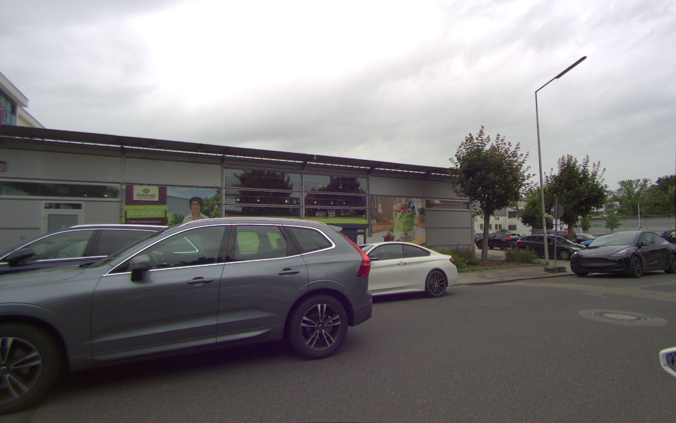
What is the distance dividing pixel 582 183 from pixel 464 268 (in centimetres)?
1314

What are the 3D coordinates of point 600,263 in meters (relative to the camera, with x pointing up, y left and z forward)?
(-1.66, -9.07, 12.07)

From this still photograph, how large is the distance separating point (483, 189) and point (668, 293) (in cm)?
988

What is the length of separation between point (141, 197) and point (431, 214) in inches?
590

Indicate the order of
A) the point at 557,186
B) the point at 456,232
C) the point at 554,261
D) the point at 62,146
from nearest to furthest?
the point at 62,146 < the point at 554,261 < the point at 456,232 < the point at 557,186

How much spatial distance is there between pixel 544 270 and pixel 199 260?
14336 millimetres

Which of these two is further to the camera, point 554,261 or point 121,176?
point 554,261

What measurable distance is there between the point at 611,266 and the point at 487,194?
253 inches

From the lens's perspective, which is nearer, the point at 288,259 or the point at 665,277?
the point at 288,259

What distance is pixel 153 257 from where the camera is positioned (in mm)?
3516

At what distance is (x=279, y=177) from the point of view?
20514 millimetres

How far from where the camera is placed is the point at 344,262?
14.2 feet

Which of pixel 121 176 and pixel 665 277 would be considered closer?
pixel 665 277

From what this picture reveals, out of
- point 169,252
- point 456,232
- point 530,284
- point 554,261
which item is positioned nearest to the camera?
point 169,252

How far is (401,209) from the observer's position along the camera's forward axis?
63.9 feet

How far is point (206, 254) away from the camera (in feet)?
13.0

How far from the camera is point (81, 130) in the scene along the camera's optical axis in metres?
12.0

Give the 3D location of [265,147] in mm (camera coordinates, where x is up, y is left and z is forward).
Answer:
(2711, 3204, 14811)

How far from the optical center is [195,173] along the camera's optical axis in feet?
48.8

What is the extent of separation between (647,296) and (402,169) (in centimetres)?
1302

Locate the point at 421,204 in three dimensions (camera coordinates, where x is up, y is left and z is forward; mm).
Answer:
(506, -4668, 20098)

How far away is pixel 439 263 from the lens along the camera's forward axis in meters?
8.66

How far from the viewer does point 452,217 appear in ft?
69.8
